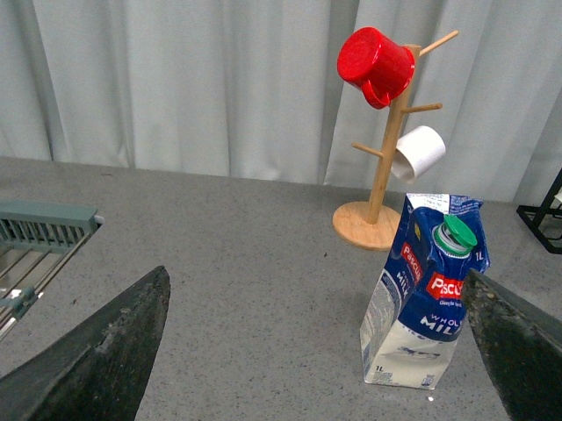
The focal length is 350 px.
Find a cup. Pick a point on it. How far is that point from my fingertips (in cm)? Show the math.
Where the fingertips would meet: pixel (315, 279), depth ~ 10.2 cm
Cup: pixel (420, 148), depth ~ 52.0 cm
Forward = object depth - fingertip depth = 52.0 - 10.2 = 41.8 cm
Right of the fingertips ~ 19.8 cm
Down from the fingertips ~ -11.8 cm
Distance = sqrt(forward**2 + right**2 + down**2) = sqrt(41.8**2 + 19.8**2 + (-11.8)**2) = 47.7 cm
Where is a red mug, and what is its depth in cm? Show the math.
Position in the image: (373, 63)
Edge pixels: (349, 39), (403, 90)
Apparent size = sqrt((403 - 349)**2 + (90 - 39)**2) = 74 px
Physical size ~ 9.2 cm
Depth = focal length * physical size / apparent size = 350 * 9.2 / 74 = 43.5 cm
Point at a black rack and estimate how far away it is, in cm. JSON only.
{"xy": [533, 215], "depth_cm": 66.6}
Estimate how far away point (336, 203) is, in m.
0.67
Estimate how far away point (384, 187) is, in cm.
55.6
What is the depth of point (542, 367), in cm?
7.3
